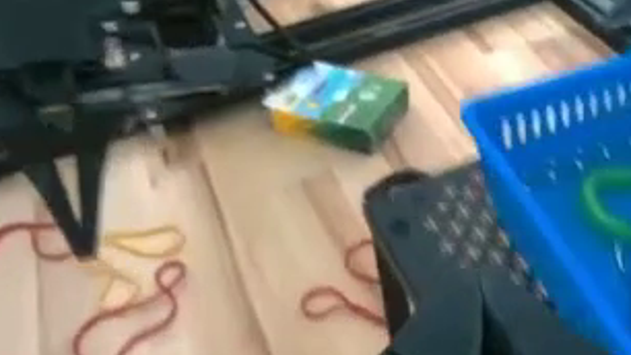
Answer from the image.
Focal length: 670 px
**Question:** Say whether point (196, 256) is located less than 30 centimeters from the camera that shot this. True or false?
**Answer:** False.

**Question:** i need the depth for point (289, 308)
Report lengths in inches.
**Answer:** 17.9

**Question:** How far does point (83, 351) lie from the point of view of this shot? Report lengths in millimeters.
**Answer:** 461

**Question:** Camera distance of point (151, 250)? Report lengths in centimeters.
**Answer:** 51.8

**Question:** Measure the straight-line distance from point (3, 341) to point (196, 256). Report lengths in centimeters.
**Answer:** 13.4

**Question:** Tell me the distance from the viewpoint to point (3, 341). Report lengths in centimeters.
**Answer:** 48.0

